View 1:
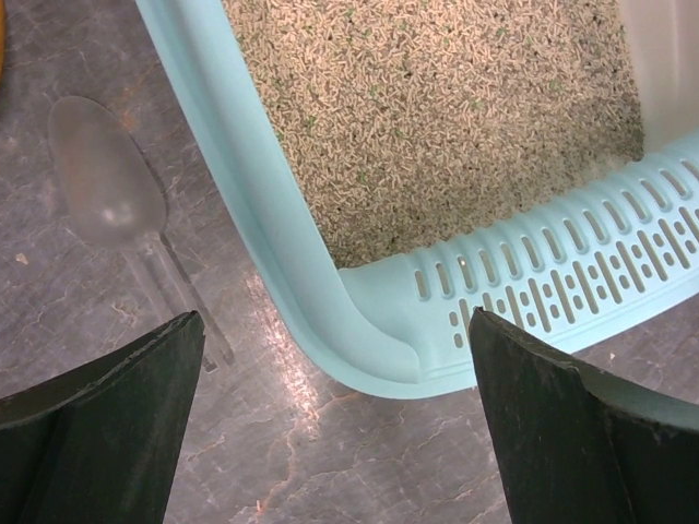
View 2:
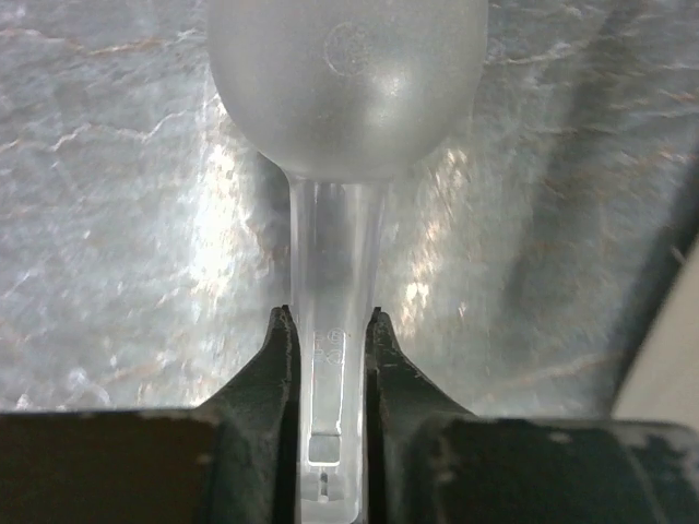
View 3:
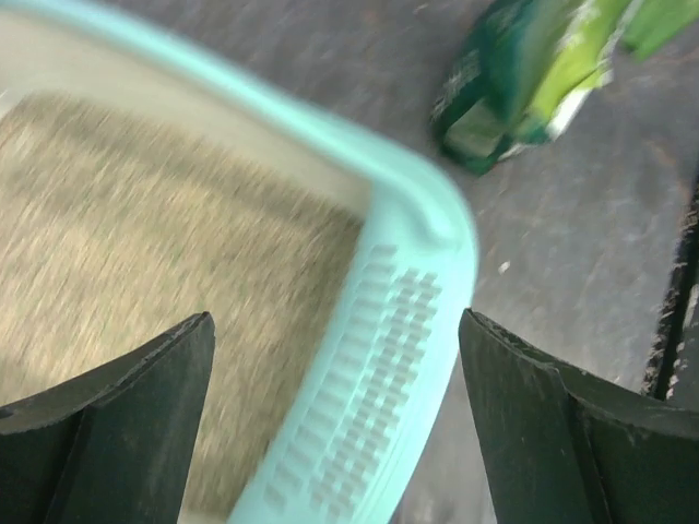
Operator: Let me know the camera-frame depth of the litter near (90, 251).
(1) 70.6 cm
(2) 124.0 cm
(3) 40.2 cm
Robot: (3) 40.2 cm
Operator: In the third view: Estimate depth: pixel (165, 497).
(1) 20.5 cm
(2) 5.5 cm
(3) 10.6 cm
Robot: (3) 10.6 cm
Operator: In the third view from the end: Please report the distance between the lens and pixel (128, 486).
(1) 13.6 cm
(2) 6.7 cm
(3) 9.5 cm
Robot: (3) 9.5 cm
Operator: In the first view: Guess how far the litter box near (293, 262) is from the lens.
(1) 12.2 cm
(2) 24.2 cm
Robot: (2) 24.2 cm
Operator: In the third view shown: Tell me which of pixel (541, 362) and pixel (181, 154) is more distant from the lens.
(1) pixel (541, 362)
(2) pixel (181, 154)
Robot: (2) pixel (181, 154)
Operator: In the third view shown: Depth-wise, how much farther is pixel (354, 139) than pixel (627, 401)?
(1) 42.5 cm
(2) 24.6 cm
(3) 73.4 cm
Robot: (2) 24.6 cm
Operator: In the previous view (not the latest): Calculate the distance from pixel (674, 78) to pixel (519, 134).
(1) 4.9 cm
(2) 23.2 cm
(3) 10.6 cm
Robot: (1) 4.9 cm
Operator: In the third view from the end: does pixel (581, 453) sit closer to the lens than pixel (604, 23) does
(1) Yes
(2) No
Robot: (1) Yes
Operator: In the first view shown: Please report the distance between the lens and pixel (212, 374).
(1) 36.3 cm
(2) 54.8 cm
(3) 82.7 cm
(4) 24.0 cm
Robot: (1) 36.3 cm
